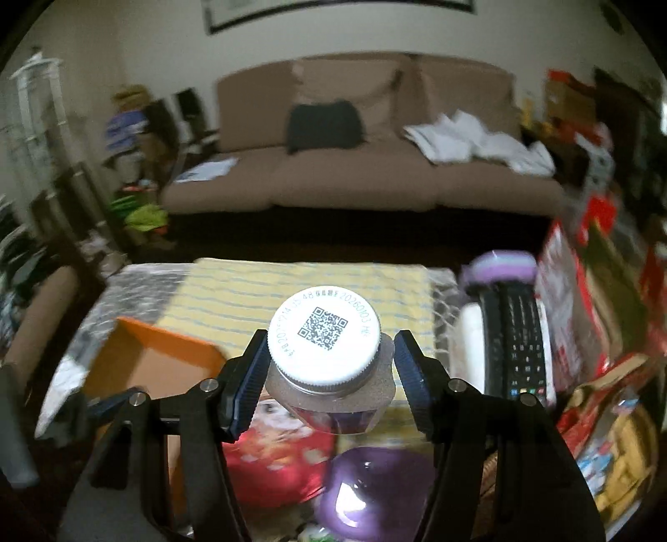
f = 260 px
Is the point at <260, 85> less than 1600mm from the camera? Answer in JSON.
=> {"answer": true}
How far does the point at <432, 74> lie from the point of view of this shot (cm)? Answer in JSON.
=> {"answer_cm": 94.6}
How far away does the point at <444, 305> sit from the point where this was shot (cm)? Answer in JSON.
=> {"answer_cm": 41.4}
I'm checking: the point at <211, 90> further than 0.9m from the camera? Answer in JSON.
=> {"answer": true}
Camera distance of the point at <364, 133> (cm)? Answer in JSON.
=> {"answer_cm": 112.0}
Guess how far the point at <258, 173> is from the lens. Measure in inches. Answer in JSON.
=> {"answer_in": 39.6}
